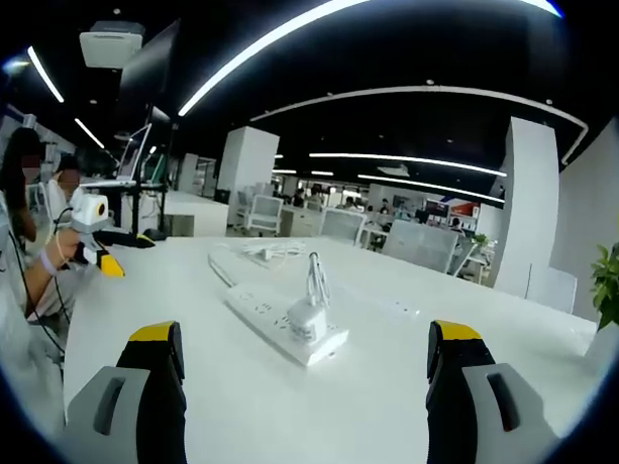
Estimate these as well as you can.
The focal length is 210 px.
ok so the point at <228, 201> and the point at <209, 83>, which one is further away from the camera in this shot In terms of distance to the camera, between the point at <228, 201> and the point at <209, 83> the larger belongs to the point at <228, 201>.
Could you estimate how much farther the point at <203, 172> is from the camera than the point at <455, 131>? With the point at <455, 131> set to zero depth, the point at <203, 172> sits at 254 centimetres.
depth from camera for the point at <196, 102> The point at <196, 102> has a depth from the camera of 323 centimetres.
Determine the distance from the point at <196, 102> to the point at <209, 83>. distance from the point at <196, 102> to the point at <209, 83> is roughly 98 centimetres
distance from the point at <391, 397> to the point at <228, 201>? The Euclidean distance from the point at <391, 397> to the point at <228, 201> measures 493 centimetres.
